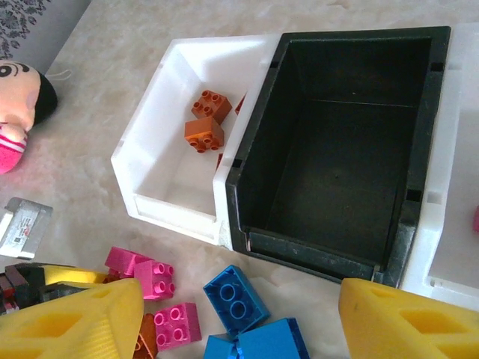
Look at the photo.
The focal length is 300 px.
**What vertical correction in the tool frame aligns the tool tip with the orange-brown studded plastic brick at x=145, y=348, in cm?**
16.0 cm down.

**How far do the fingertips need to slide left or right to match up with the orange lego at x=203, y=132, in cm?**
3.5 cm to the left.

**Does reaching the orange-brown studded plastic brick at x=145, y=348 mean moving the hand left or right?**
Left.

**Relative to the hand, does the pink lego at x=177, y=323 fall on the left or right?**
Left.

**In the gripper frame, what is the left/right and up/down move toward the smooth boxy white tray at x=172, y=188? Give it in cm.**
7.3 cm to the left, 7.4 cm down.

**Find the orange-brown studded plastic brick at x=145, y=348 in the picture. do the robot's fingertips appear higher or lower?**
Higher.

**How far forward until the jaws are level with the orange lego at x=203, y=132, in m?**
0.220 m.

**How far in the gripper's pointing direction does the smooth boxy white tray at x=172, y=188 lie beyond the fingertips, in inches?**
8.7 in.

